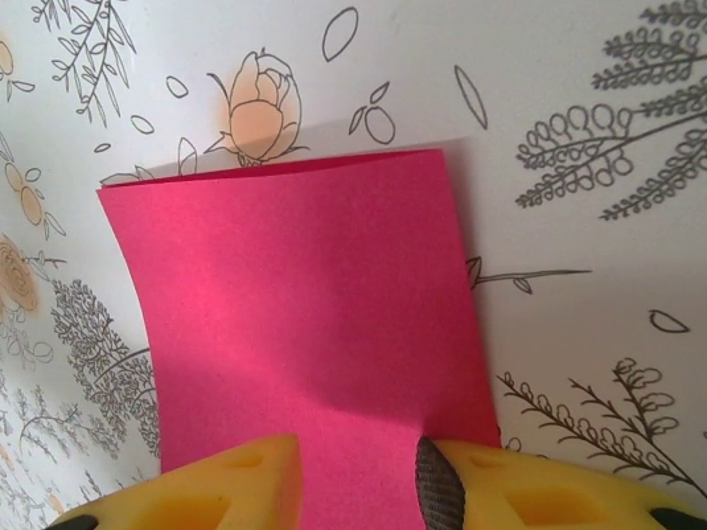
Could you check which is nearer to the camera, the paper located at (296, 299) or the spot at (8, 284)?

The paper located at (296, 299).

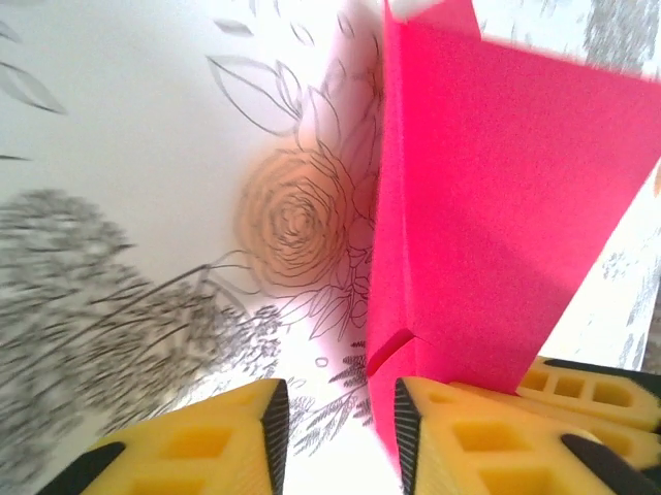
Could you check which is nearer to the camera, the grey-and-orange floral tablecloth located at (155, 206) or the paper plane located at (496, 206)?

The grey-and-orange floral tablecloth.

